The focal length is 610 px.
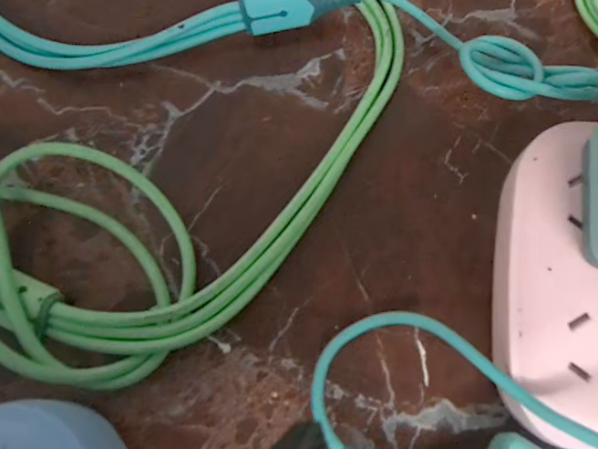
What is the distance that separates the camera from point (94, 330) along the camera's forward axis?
0.215m

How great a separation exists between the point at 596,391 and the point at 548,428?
1.8cm

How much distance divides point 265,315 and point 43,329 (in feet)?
0.193

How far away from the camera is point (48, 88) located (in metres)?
0.242

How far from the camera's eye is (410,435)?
20.9cm

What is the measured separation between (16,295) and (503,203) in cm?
14.2

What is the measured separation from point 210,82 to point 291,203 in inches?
2.09

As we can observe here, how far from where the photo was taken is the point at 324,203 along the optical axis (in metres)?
0.226

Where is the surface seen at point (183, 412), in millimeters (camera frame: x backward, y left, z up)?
(-219, 30, -51)

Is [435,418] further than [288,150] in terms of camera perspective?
No

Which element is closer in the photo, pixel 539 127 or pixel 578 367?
pixel 578 367

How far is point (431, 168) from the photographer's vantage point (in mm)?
225

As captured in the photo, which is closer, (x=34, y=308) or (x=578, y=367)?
(x=578, y=367)

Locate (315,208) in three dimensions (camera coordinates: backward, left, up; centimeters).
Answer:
(-22.1, -0.7, 0.5)

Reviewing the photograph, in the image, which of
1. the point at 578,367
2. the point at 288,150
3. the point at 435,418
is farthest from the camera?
the point at 288,150

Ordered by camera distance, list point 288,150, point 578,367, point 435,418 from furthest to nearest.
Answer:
point 288,150 → point 435,418 → point 578,367

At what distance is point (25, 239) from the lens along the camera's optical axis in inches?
9.18

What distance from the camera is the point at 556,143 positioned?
191 millimetres

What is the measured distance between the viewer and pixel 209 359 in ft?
0.724

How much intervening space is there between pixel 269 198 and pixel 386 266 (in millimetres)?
46

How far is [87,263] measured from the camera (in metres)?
0.230

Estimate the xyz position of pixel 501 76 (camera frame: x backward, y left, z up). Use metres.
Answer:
(-0.211, -0.071, 0.049)

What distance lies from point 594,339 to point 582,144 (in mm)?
59
